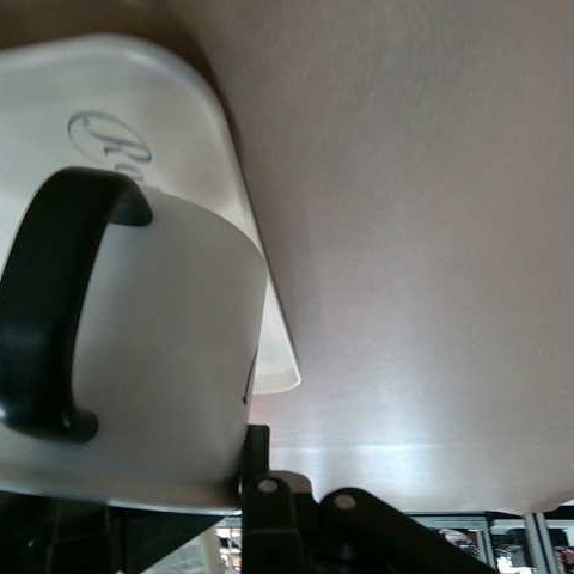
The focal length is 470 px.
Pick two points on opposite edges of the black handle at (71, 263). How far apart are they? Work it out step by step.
Physical size ≈ 5.7 cm
Edge pixels: (27, 434), (95, 170)
Size in pixels = √((95 − 27)² + (434 − 170)²) = 273 px
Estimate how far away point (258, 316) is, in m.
0.16
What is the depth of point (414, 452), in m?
0.64
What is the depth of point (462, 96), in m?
0.16
